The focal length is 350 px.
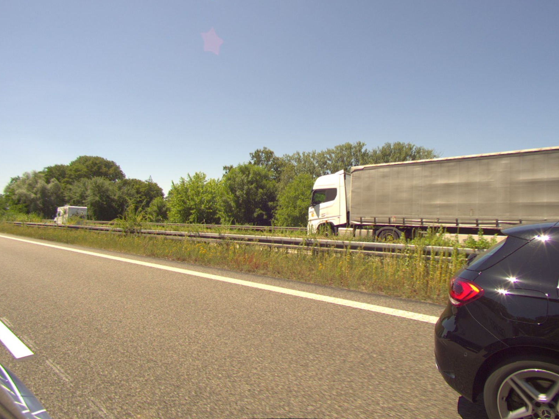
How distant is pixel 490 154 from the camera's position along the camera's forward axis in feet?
44.4

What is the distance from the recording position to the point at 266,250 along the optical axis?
10.5 m

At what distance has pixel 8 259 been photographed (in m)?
11.9

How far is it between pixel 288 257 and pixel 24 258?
941 centimetres

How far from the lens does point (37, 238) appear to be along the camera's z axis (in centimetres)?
2180

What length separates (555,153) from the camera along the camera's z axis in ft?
39.9

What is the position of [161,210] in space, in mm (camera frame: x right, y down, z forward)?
(-23664, 121, 70407)

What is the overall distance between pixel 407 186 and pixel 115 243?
42.7 feet

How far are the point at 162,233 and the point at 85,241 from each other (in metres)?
5.44

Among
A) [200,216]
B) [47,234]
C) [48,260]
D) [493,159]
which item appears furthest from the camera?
[200,216]

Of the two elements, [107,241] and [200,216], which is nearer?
[107,241]

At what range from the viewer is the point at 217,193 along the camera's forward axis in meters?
49.6

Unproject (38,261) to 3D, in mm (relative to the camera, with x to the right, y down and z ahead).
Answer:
(-7689, 1614, 11330)

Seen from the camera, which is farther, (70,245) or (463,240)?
(70,245)

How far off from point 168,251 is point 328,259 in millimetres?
6007

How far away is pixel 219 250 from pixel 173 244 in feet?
8.21

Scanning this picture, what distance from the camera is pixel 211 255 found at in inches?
405

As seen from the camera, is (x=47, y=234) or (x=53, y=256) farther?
(x=47, y=234)

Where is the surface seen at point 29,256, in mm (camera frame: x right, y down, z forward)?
(-8857, 1632, 12558)

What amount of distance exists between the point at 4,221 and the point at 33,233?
15.2 metres

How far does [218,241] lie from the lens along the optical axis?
11.7 metres

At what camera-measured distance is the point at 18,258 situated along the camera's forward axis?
1203cm

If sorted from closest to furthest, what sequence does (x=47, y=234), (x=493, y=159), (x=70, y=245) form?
(x=493, y=159) < (x=70, y=245) < (x=47, y=234)
